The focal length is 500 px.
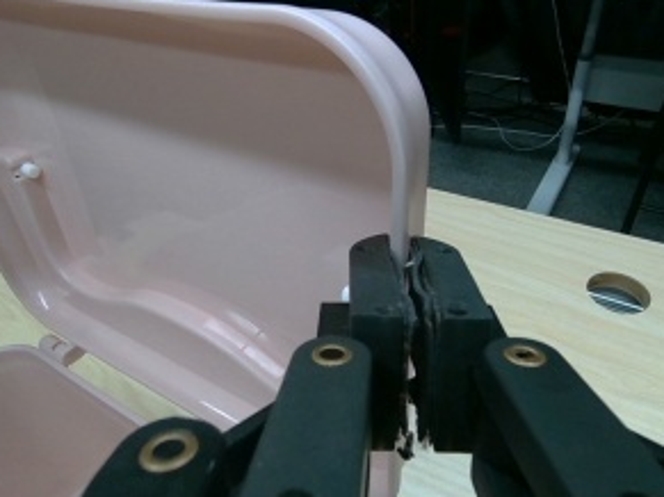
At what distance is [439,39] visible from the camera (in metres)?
1.753

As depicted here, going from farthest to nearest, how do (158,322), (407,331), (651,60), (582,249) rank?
(651,60)
(582,249)
(158,322)
(407,331)

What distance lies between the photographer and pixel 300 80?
0.118 m

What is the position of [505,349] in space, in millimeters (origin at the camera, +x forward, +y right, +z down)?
(69, 25, 14)

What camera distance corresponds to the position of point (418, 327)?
0.270 feet

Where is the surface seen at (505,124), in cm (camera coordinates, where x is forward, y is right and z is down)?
(197.9, 70.7, -50.7)

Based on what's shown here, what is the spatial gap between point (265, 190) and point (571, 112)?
1.641 metres

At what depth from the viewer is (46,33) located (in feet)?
0.571

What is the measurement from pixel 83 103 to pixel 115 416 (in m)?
0.134

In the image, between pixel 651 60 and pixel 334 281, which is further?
pixel 651 60

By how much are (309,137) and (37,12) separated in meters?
0.111

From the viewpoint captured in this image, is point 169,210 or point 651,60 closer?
point 169,210

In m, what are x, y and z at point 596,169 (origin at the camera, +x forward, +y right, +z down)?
(1.666, 0.918, -0.273)

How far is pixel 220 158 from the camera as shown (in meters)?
0.166

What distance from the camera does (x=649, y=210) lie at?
1481 millimetres

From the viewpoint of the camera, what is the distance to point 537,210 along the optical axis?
58.67 inches

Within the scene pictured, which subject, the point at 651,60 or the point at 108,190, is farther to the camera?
the point at 651,60

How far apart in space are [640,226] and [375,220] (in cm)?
159.0

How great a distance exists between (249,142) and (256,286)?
0.186 feet

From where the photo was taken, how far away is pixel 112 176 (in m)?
0.203

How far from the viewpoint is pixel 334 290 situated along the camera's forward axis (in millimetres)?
161

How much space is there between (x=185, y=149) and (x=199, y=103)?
0.069ft

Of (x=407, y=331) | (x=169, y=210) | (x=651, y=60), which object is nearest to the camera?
(x=407, y=331)
